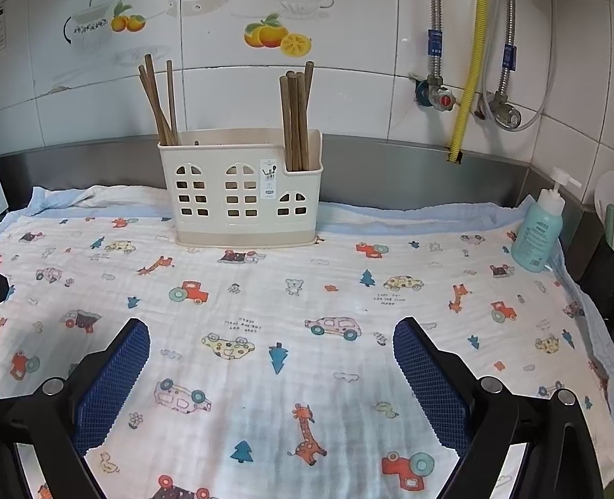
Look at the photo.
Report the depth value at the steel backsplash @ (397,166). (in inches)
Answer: 19.1in
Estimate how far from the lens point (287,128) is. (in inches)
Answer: 11.6in
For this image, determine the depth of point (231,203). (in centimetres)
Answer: 36.7cm
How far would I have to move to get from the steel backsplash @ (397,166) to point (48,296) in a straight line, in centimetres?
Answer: 54.4cm
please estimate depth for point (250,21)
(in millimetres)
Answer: 362mm
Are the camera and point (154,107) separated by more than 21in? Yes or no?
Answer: no
